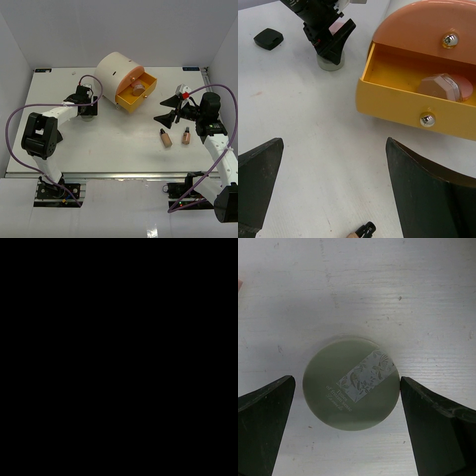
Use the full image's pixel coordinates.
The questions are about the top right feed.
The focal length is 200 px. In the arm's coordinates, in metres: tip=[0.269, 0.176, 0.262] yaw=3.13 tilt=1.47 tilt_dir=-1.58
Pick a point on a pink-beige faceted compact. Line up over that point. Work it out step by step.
Pink-beige faceted compact: pixel (446, 86)
Going straight down, the gripper lands at: (336, 204)
Gap right in the image ~ 0.160 m
Gap up in the image ~ 0.132 m
Image right, in the arm's axes = (cos(yaw), sin(yaw)) = (cos(3.13), sin(3.13)) = (-1.000, 0.012)
Image up, in the arm's axes = (-sin(yaw), cos(yaw)) = (-0.012, -1.000)
Move = gap right * image right + gap up * image up = 0.160 * (-1.000, 0.012) + 0.132 * (-0.012, -1.000) = (-0.162, -0.130) m
Target = tip + move = (0.269, 0.176) + (-0.162, -0.130) = (0.107, 0.046) m
Distance to move = sqrt((-0.162)**2 + (-0.130)**2) = 0.208 m
Lined up before moving (within 0.02 m)? 0.208 >= 0.02, so no
